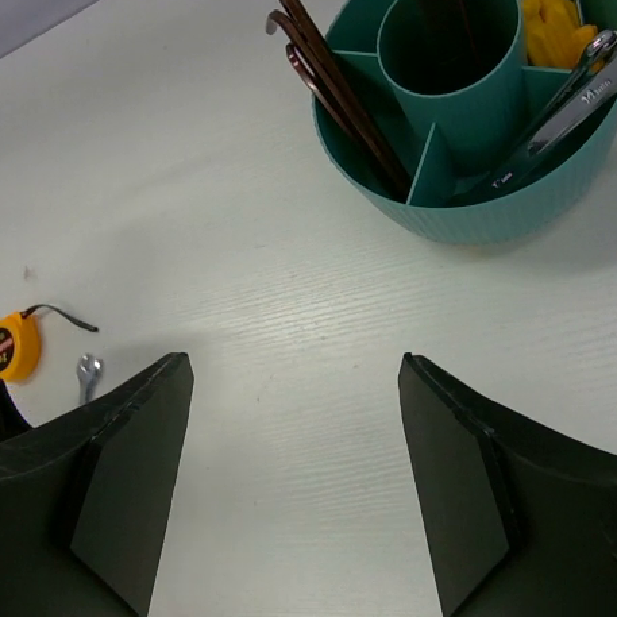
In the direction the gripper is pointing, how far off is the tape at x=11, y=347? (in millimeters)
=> Moving straight along its axis, the tool tip reaches the level of the tape at x=11, y=347 after 179 millimeters.
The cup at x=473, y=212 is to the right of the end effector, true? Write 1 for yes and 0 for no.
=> 1
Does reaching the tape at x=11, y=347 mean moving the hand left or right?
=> In this image, the tape at x=11, y=347 sits on the gripper's left.
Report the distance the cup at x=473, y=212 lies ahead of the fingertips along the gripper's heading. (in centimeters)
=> To be level with the cup at x=473, y=212, the gripper must still advance 10.3 centimeters.
